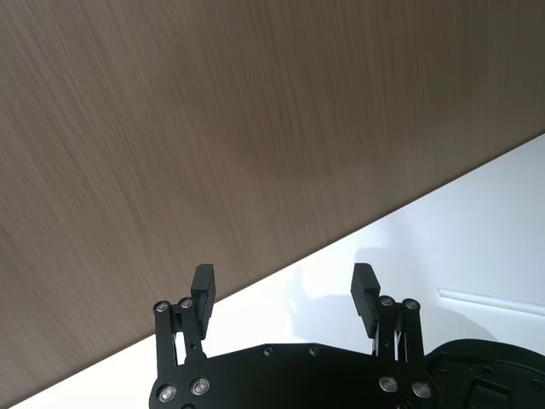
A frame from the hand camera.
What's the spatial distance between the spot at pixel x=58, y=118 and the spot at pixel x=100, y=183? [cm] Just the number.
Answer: 6.7
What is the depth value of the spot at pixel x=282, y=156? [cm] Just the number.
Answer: 39.7
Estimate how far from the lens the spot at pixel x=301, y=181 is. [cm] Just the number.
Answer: 42.0
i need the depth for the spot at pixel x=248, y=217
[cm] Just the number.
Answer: 40.3
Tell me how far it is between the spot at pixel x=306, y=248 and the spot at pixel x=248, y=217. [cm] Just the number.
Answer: 10.1
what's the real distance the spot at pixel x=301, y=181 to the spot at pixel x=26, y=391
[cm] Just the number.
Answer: 38.0
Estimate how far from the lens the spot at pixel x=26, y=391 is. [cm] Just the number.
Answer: 35.2
